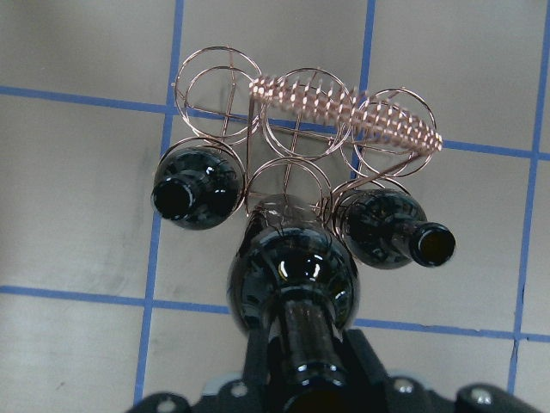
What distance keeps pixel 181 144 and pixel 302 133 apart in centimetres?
14.9

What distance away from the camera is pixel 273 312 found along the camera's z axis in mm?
169

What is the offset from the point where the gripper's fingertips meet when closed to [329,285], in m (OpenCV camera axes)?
(0.013, -0.021, 0.033)

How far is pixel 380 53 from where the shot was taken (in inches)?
19.70

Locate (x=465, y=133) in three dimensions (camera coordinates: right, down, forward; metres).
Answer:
(0.237, -0.090, 0.509)

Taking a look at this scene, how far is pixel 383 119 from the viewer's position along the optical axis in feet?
0.58

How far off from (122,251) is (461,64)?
19.13 inches

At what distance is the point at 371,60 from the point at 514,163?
0.23 metres

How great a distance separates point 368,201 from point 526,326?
0.34 m

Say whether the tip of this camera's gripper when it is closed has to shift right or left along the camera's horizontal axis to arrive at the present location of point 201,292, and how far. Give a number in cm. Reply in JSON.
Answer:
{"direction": "left", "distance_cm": 10.7}

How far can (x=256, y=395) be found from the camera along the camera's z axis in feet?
0.35

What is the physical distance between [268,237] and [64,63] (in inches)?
16.09

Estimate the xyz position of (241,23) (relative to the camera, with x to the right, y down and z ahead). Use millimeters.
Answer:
(-48, -222, 488)

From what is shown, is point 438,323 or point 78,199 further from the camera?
point 438,323

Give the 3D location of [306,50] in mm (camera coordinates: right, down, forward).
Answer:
(33, -191, 494)

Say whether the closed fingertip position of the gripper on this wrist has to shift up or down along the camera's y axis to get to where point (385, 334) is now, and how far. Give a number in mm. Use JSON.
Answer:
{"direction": "down", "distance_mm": 105}

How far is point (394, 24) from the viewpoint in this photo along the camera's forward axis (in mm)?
501

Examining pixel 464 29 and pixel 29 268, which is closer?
pixel 29 268

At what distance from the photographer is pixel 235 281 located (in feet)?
0.69

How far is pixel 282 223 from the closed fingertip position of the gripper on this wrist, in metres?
0.08

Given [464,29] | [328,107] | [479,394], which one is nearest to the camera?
[479,394]

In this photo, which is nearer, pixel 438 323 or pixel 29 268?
pixel 29 268

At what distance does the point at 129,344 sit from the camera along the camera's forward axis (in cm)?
48.4

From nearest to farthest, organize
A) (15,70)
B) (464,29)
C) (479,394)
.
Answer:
(479,394) → (15,70) → (464,29)

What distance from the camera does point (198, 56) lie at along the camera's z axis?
0.49 meters

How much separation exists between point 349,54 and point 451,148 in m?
0.18

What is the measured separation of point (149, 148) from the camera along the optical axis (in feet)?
1.58
